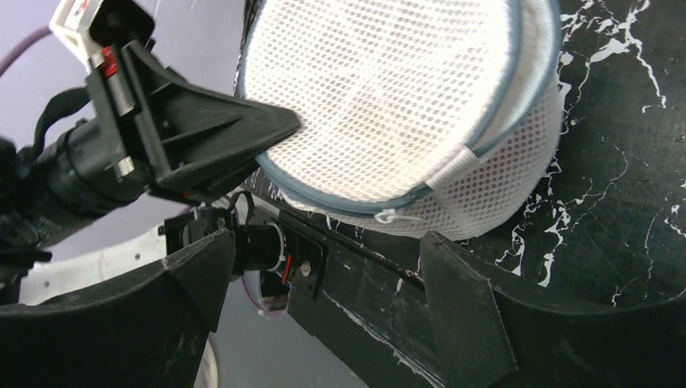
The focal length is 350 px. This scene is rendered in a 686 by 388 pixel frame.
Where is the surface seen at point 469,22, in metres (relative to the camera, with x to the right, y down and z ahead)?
(0.056, -0.079, 0.156)

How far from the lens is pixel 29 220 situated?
8.78 inches

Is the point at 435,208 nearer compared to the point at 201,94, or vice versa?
the point at 435,208

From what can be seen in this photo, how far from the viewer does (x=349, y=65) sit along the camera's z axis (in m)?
0.194

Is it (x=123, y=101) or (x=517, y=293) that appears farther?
(x=123, y=101)

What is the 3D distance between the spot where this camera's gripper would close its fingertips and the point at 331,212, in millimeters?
40

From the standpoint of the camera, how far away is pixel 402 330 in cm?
32.2

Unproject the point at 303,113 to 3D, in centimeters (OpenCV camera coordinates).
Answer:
(-2.3, -5.0, 20.7)

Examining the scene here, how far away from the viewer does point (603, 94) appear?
0.696 ft

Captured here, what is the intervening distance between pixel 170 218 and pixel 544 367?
0.411m

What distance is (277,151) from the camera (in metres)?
0.208

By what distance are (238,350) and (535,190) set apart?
1.749ft

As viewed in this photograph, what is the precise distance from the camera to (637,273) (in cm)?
19.4

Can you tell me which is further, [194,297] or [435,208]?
[435,208]

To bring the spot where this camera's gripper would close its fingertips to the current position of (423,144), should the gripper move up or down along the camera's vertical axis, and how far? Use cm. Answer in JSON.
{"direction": "up", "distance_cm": 4.3}

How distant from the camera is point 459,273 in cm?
9.9

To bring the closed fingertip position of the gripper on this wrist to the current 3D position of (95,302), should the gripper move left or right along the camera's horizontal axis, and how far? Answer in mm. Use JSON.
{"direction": "left", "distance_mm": 44}

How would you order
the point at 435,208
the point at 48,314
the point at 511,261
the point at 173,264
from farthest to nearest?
1. the point at 511,261
2. the point at 435,208
3. the point at 173,264
4. the point at 48,314

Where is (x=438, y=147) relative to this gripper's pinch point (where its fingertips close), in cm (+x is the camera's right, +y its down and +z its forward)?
(5.1, -4.1, 1.2)

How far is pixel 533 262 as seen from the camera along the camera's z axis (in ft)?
0.778

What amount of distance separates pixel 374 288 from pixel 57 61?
1.872ft

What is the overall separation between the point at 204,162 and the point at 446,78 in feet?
0.446

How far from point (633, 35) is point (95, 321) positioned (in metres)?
0.282

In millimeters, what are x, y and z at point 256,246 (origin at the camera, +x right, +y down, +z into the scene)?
(-108, 61, 437)

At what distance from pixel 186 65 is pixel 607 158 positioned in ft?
2.102

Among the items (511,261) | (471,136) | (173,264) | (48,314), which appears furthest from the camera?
(511,261)

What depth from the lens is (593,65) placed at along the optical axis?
0.218m
